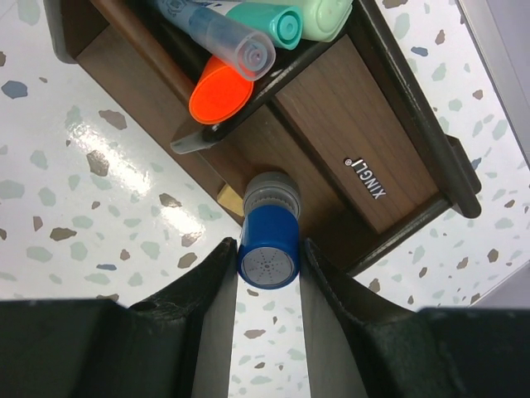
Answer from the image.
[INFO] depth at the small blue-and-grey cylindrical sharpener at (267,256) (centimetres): 13.2
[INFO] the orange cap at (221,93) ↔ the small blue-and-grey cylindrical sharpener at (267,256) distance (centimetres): 6.4
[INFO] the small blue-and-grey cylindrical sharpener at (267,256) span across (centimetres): 2.4
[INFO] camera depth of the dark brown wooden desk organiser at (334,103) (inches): 5.5
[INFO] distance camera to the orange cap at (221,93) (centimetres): 11.1
